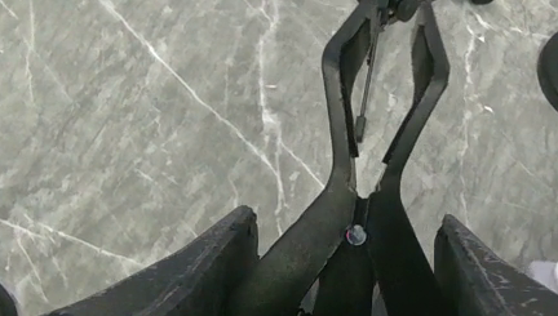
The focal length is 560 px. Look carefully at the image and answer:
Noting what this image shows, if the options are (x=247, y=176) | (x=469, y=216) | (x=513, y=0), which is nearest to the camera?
(x=469, y=216)

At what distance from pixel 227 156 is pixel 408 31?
197mm

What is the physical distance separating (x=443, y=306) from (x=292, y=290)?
3.4 cm

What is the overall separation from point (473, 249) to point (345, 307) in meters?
0.035

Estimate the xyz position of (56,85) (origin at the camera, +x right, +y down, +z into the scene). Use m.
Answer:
(-0.181, -0.060, 0.497)

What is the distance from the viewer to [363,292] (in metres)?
0.131

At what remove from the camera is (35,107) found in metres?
0.491

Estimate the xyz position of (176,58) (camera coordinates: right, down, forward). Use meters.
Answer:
(-0.085, -0.085, 0.500)

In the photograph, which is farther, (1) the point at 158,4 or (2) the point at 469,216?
(1) the point at 158,4

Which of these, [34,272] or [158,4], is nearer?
[34,272]

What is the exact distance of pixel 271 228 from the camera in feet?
1.420

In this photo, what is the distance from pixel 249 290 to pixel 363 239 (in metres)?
0.028

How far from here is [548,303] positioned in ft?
0.270

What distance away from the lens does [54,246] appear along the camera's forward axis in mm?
442

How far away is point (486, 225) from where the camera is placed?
418 millimetres

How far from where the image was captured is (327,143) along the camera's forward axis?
1.498ft

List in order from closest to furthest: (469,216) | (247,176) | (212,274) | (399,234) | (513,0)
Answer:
1. (212,274)
2. (399,234)
3. (469,216)
4. (247,176)
5. (513,0)

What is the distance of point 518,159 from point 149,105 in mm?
309

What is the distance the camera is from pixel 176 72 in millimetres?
494

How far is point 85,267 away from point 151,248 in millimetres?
48

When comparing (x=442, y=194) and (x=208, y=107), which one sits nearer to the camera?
(x=442, y=194)

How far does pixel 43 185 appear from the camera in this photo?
18.24 inches

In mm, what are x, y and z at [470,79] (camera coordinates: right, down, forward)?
(168, -69, 470)
